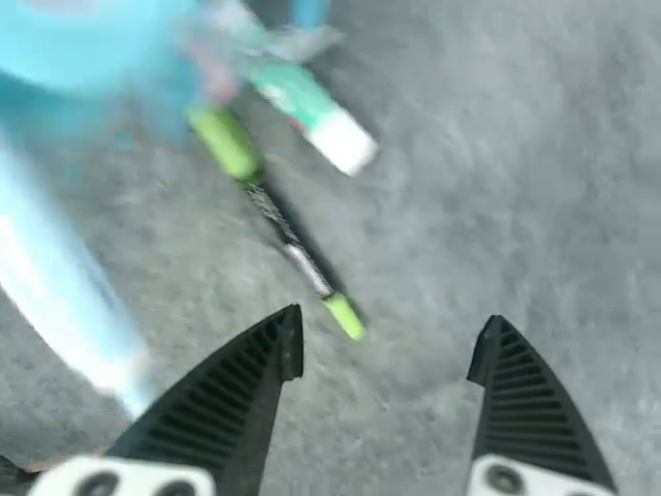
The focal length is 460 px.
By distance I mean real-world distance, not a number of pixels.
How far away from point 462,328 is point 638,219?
0.105 meters

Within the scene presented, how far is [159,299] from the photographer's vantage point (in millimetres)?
237

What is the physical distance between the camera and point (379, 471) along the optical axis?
279mm

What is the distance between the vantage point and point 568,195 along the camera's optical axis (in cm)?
23.3

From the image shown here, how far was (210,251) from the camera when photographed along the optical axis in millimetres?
231

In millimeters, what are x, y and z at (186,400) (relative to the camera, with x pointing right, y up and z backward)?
(-30, -30, -93)

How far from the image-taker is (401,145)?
0.220 meters

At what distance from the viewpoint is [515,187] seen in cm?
23.0

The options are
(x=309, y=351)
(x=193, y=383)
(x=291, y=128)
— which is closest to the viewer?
(x=193, y=383)

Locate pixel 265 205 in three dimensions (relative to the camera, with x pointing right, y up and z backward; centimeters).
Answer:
(-3.6, 2.1, -22.4)

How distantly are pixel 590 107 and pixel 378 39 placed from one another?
4.16 inches

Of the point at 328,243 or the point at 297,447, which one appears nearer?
the point at 328,243

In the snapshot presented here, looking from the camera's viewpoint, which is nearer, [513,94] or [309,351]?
[513,94]

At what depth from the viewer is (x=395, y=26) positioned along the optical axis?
206 mm

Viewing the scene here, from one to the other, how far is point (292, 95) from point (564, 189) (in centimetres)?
14.1

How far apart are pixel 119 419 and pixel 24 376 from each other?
0.054 metres

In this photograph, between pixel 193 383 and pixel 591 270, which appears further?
pixel 591 270

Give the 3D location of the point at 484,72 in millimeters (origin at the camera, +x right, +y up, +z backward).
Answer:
(66, 80, -214)

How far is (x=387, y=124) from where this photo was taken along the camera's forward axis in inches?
8.53

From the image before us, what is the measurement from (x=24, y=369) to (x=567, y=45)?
313 mm

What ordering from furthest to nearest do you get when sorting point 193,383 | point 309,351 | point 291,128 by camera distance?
point 309,351, point 291,128, point 193,383

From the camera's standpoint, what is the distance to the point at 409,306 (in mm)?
247

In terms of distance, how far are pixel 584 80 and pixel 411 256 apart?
0.377ft
